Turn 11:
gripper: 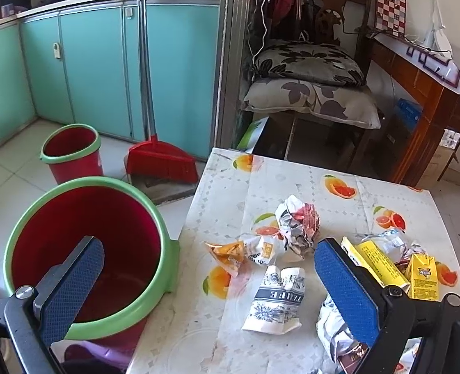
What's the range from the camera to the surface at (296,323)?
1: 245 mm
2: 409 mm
1: 245 mm
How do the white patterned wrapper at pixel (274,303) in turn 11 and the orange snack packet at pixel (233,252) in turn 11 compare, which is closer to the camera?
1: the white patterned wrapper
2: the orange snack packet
1: the white patterned wrapper
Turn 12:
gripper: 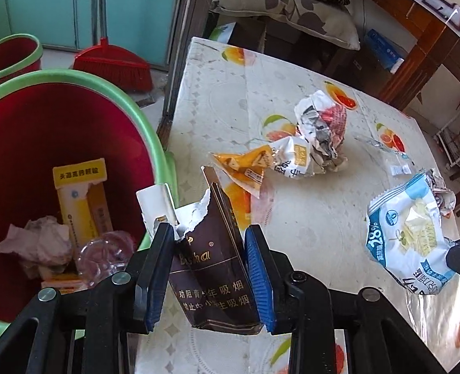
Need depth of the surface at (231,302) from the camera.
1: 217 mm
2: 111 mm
2: 111 mm
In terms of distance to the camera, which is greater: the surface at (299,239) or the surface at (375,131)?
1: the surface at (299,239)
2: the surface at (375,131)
2: the surface at (375,131)
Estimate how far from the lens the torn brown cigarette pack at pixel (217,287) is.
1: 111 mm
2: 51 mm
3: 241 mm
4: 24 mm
1: 111 mm
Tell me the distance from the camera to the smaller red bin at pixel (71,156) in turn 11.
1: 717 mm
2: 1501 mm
1: 717 mm
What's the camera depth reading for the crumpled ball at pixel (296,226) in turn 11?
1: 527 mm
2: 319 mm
2: 319 mm
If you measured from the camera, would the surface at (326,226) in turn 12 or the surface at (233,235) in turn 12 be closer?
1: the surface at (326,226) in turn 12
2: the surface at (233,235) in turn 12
2: the surface at (233,235) in turn 12
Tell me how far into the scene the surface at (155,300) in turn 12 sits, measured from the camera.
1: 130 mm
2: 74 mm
2: 74 mm
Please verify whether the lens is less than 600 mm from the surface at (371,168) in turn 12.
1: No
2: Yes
2: Yes
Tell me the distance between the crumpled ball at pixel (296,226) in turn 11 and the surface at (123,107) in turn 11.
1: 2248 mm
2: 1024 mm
2: 1024 mm
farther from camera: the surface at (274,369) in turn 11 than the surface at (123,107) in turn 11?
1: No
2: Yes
1: No
